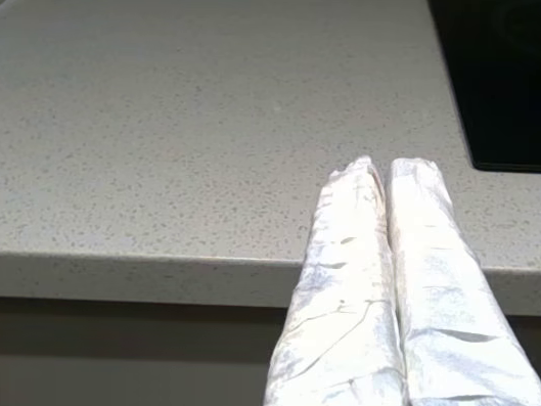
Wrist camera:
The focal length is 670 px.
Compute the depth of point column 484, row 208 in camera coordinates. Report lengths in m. Roughly 0.424 m
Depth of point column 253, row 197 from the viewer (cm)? Roughly 43.6 cm
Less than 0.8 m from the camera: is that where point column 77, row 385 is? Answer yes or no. Yes
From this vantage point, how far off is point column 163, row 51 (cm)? Roughly 59.7 cm
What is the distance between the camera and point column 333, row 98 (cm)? Roughly 53.5 cm
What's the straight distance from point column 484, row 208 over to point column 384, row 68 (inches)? Roughly 8.0 in
